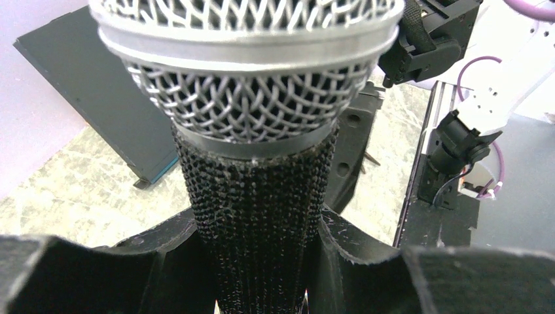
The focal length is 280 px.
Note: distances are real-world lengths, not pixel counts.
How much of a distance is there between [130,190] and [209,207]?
0.557 metres

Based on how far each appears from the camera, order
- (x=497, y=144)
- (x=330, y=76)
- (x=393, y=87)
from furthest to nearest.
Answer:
1. (x=393, y=87)
2. (x=497, y=144)
3. (x=330, y=76)

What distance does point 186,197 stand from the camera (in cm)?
54.9

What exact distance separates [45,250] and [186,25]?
0.036m

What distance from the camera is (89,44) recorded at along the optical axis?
0.437 meters

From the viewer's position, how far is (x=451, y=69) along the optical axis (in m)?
0.725

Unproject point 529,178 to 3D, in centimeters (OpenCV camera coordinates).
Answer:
(52.2, 4.2, 57.7)

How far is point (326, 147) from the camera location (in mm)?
71

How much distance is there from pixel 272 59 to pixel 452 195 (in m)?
0.615

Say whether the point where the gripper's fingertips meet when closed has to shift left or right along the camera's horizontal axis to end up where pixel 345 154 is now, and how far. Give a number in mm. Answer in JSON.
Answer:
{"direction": "right", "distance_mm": 48}

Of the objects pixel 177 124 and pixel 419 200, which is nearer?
pixel 177 124

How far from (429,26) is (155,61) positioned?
9.66 inches

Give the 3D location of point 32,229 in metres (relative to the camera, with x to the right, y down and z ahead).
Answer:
(-0.443, 0.128, 0.506)

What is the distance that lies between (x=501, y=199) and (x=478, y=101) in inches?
9.31

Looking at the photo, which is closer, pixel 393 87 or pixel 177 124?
pixel 177 124

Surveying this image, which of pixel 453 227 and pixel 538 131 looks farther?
pixel 538 131

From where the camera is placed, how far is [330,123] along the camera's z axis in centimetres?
6.7

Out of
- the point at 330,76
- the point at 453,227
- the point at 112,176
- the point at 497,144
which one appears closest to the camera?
the point at 330,76

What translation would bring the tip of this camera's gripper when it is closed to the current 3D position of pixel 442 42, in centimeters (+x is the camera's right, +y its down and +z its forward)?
(14.2, -11.4, 8.1)

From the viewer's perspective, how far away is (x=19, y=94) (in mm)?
514

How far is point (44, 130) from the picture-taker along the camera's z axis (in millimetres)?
575

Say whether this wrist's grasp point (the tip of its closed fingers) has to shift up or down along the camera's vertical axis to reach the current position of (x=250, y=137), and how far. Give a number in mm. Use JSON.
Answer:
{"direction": "up", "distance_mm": 22}

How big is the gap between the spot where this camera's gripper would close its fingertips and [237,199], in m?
0.083

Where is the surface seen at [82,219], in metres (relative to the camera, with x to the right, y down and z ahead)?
(-0.360, 0.113, 0.519)

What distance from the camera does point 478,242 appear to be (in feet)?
1.635

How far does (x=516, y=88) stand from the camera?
398 mm

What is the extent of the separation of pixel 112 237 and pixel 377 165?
1.744ft
